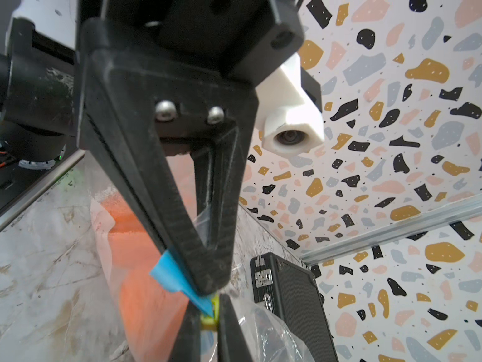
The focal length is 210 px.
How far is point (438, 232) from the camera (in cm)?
55.6
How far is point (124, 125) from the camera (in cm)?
6.9
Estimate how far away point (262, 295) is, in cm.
43.0
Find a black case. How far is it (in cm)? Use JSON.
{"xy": [296, 298], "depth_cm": 44.9}
